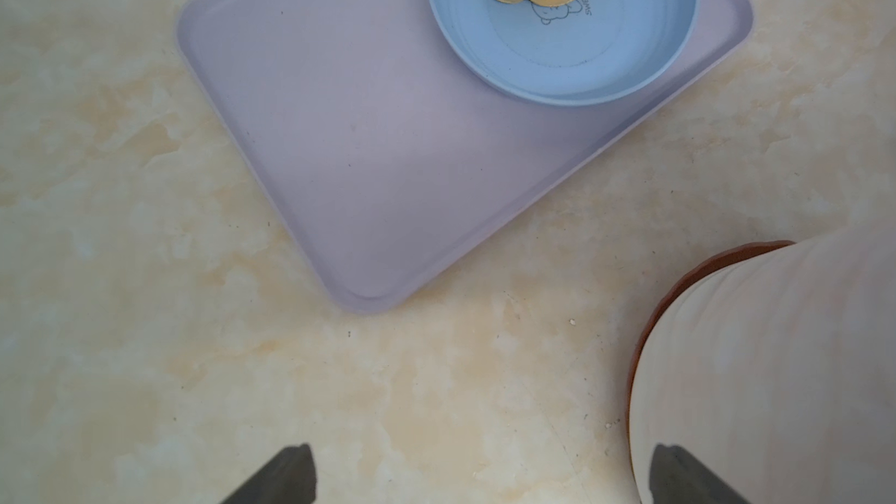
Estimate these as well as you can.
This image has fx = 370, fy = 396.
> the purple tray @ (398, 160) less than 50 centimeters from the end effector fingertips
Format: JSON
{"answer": true}
